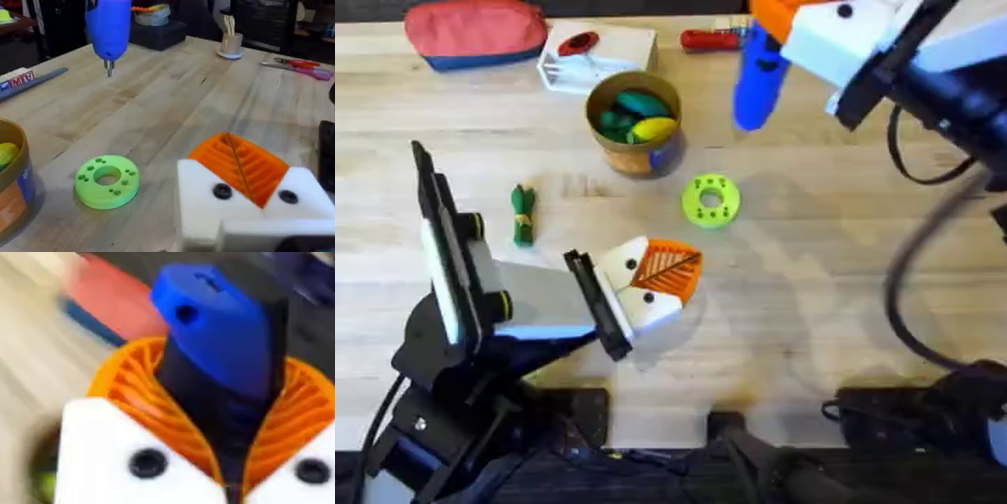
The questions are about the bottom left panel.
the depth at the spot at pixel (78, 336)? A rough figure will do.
788 millimeters.
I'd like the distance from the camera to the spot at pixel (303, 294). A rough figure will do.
3108 millimeters.
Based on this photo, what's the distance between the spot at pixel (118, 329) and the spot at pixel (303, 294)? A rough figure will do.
2554 millimeters.
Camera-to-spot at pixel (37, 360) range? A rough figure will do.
725 millimeters.
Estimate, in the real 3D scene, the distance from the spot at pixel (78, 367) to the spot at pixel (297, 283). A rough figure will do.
2660 millimeters.
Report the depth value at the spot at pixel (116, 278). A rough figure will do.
774 millimeters.
